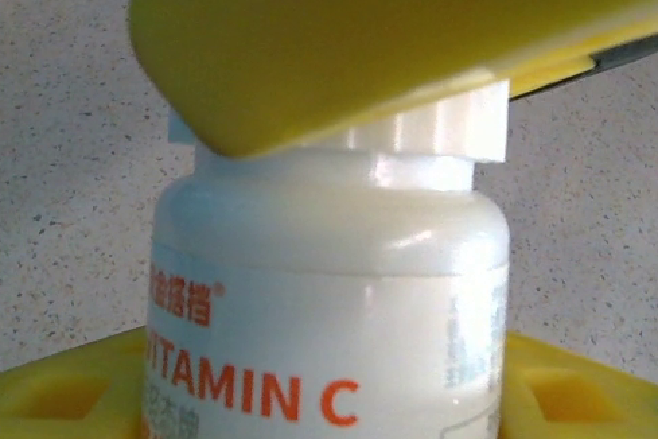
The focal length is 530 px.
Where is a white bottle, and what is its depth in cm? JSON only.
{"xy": [327, 311], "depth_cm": 4.8}
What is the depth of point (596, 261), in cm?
32.7
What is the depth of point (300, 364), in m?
0.048
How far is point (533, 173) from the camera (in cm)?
36.6
